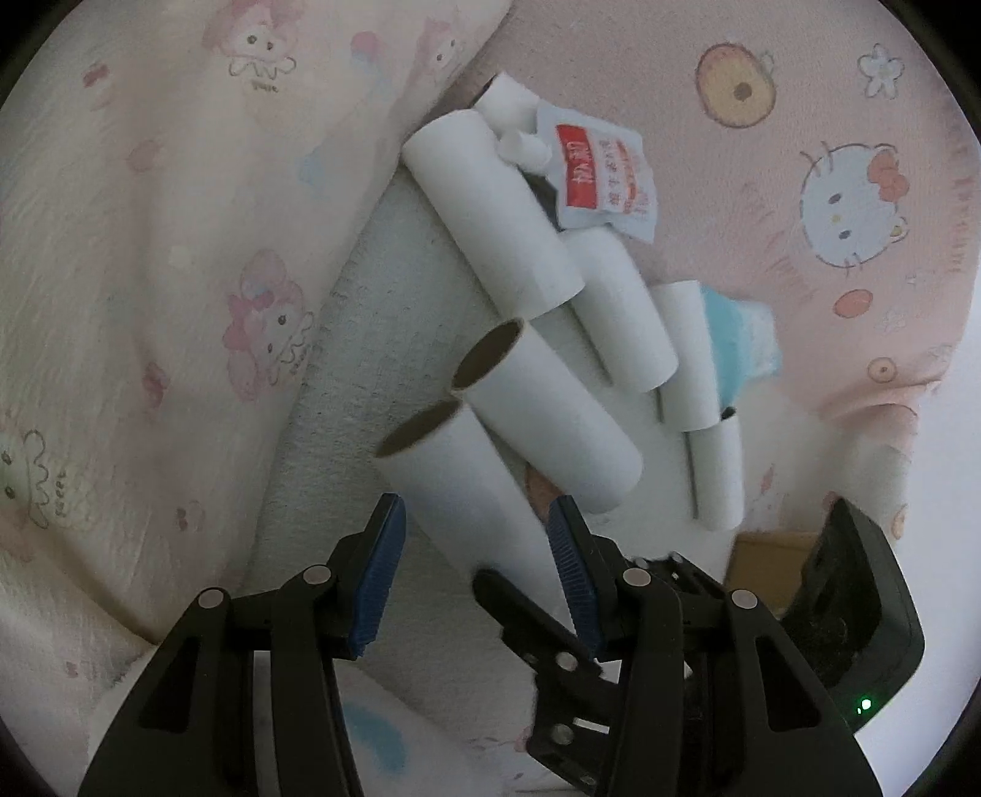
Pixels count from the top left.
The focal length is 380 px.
Query: How wide do my fingers need to spread to hold the white paper roll near (519, 385)?
Result: 0.041 meters
